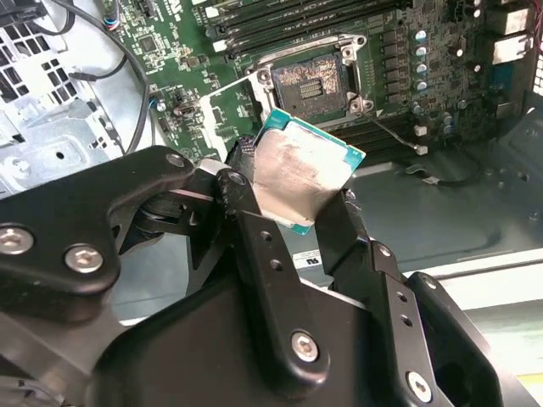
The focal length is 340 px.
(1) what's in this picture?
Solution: A black robotic gripper is holding a square chip with a metal top and green edges, with a green circuit board and an empty processor socket inside a metal case behind it.
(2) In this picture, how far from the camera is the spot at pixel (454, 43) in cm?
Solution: Seen from the camera, the spot at pixel (454, 43) lies at a depth of 27.0cm.
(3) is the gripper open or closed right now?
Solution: It's closed on an object, with the fingers only partly shut.
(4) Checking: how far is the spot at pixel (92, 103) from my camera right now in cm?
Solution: The camera sees the spot at pixel (92, 103) at a depth of 31.7cm.
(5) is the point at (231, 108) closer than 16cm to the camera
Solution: No.
